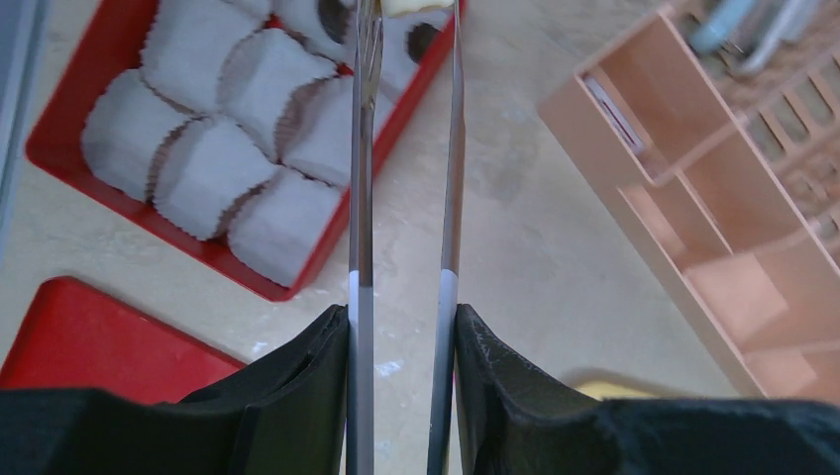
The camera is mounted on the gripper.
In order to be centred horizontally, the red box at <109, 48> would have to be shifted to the right.
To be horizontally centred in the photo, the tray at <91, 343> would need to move right.
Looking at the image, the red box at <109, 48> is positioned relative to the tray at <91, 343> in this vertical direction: up.
